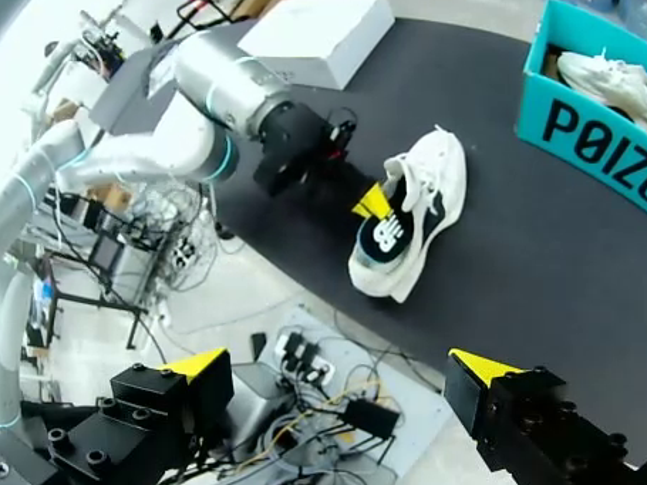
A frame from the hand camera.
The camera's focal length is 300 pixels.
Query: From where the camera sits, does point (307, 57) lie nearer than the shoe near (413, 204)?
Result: No
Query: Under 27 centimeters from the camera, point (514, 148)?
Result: No
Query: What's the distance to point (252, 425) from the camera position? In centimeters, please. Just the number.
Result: 96.4
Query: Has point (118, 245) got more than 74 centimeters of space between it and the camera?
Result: Yes
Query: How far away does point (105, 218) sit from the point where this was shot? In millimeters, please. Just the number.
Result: 1968
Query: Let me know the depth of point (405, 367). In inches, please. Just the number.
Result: 40.2
